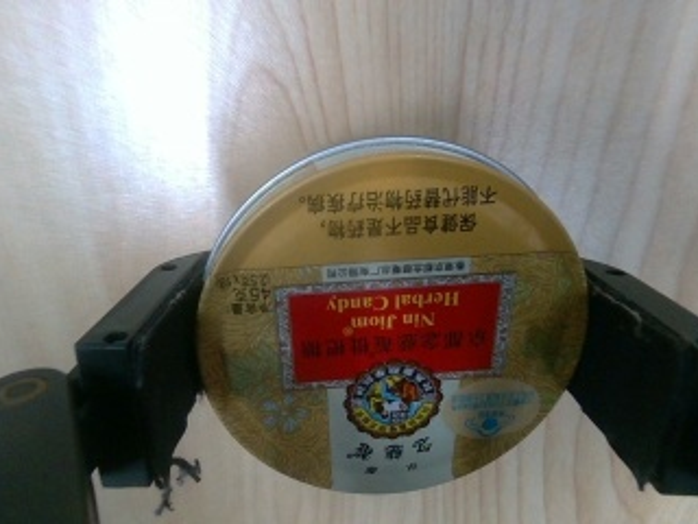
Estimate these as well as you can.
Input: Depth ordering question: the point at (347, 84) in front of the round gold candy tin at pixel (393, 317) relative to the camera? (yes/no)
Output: no
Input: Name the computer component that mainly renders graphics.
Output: The graphics processing unit (GPU)
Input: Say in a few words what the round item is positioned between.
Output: Between the two gripper jaws
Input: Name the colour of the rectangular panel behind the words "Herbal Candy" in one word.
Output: Red
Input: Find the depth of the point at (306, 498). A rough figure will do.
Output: Relative to the camera, the point at (306, 498) sits at a depth of 17 cm.
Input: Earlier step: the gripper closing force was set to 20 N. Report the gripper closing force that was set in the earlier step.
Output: 20 N
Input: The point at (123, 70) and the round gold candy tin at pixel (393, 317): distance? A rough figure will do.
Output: The Euclidean distance from the point at (123, 70) to the round gold candy tin at pixel (393, 317) measures 8 cm.
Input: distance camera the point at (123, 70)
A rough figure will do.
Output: The point at (123, 70) appears at a camera distance of 10 cm.
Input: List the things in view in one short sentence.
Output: A round gold candy tin and a black two-jawed gripper are in view against a light wood-grain surface.
